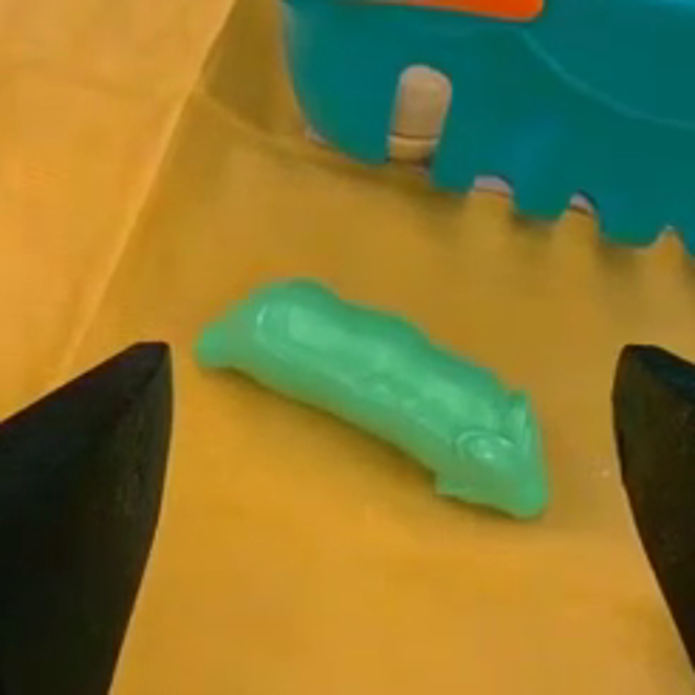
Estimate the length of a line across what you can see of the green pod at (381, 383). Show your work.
True size ≈ 8.4 cm
Opposite edges: (231, 303), (548, 473)
Apparent size = √((548 − 231)² + (473 − 303)²) = 360 px
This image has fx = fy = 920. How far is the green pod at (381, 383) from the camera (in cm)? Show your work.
Depth = focal length × true size / apparent size = 920 × 8.4 / 360 = 21.5 cm
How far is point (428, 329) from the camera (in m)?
0.243
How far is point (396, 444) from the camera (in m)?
0.214
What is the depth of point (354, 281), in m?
0.250
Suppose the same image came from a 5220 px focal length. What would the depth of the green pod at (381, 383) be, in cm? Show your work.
Depth = focal length × true size / apparent size = 5220 × 8.4 / 360 = 121.8 cm
